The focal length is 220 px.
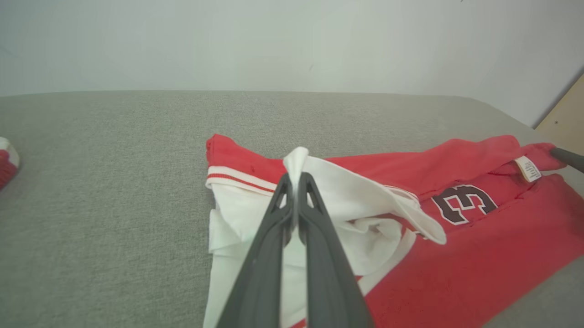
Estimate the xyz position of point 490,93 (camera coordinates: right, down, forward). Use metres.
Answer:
(0.734, -0.300, 0.777)

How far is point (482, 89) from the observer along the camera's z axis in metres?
0.754

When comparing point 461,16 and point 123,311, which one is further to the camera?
point 461,16

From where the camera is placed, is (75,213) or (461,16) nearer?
(75,213)

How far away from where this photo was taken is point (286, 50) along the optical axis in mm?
506

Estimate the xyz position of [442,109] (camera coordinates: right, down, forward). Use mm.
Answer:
(309, -134, 440)

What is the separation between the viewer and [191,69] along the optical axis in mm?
473

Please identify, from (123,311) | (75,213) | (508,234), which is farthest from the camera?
(508,234)

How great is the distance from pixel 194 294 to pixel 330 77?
0.579 meters

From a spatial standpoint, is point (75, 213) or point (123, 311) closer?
point (123, 311)

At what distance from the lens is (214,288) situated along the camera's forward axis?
0.138 meters

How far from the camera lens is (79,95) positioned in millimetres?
283

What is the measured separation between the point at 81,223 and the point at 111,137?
0.107 m

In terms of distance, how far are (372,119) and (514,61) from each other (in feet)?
2.620

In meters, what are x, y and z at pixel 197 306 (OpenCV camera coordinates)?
(-0.057, 0.080, 0.131)

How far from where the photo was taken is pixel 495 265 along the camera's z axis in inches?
7.28

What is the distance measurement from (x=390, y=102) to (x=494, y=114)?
27.2cm

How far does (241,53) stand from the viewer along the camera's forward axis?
0.483 m

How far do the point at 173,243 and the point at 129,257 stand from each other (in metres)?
0.028

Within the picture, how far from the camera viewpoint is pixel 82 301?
0.121 meters

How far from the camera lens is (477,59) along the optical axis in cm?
66.5

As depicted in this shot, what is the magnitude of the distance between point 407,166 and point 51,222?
31.4 centimetres

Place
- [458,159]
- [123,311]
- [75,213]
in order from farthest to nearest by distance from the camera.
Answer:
[458,159] > [75,213] > [123,311]
